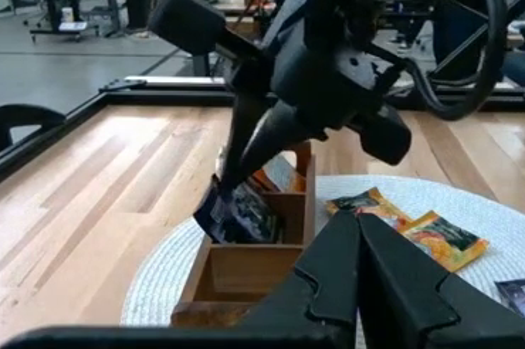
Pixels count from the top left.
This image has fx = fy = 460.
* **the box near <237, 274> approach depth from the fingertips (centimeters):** 17.2
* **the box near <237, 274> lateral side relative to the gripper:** left
